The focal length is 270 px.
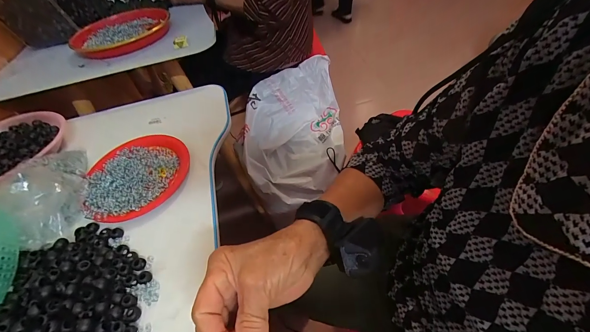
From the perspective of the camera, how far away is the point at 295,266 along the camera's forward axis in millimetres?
212

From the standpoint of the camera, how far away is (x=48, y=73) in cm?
54.8

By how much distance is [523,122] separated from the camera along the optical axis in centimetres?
19.1

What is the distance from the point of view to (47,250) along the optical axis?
342 millimetres

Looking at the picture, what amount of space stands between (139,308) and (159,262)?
0.053 metres

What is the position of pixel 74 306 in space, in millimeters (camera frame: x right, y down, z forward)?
(-242, 154, 293)

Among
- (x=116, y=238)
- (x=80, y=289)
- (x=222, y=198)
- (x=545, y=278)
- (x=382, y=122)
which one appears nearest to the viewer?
(x=545, y=278)

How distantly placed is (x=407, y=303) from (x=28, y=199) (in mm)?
487

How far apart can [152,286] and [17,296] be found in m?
0.146

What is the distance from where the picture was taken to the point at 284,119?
927 millimetres

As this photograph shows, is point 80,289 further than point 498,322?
Yes

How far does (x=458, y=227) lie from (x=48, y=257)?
1.541 feet

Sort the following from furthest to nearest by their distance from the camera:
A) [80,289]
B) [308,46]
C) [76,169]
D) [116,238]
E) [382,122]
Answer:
[308,46] > [382,122] > [76,169] > [116,238] > [80,289]

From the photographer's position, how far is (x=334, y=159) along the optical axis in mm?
841

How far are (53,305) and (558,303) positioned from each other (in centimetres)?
45.1

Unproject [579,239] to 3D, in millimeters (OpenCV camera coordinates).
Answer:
(158, 41, 149)

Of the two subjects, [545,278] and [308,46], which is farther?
[308,46]

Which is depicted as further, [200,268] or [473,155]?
[200,268]

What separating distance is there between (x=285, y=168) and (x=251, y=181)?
5.14 inches

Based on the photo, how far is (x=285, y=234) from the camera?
23.1 centimetres

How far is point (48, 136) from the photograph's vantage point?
0.500 meters

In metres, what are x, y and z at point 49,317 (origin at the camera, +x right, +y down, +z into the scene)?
(-0.262, 0.162, 0.285)

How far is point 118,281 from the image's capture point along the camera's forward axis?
0.317 m
